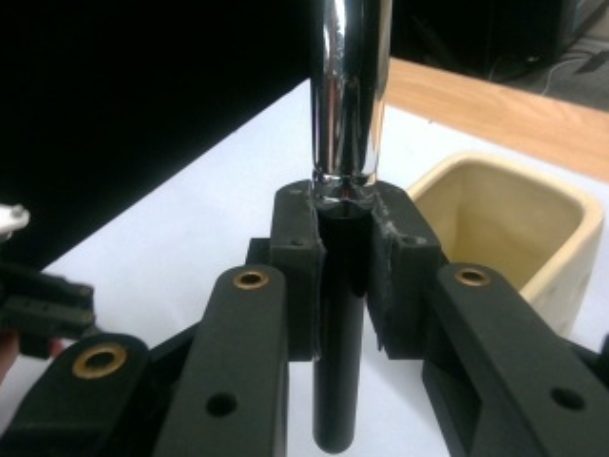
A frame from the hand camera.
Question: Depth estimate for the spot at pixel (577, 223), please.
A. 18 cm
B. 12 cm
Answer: A.

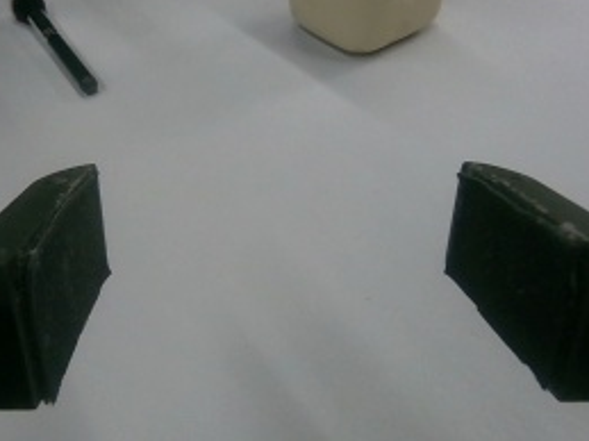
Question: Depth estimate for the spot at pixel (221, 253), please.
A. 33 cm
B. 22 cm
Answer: B.

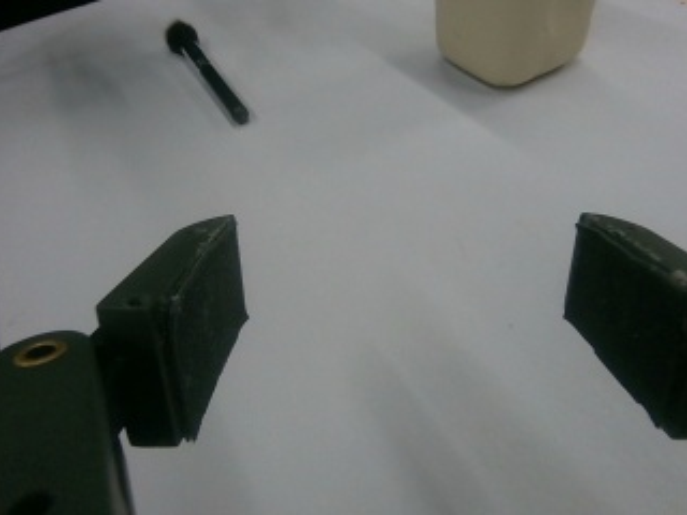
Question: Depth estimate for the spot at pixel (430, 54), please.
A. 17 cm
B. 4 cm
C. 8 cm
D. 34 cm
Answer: D.

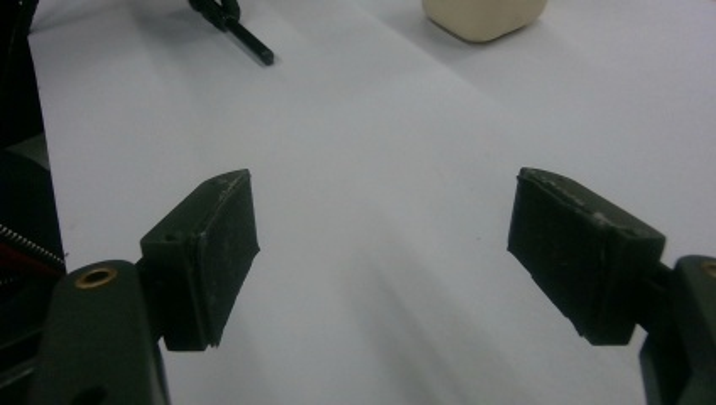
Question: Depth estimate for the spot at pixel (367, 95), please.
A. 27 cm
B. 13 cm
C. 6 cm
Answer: A.

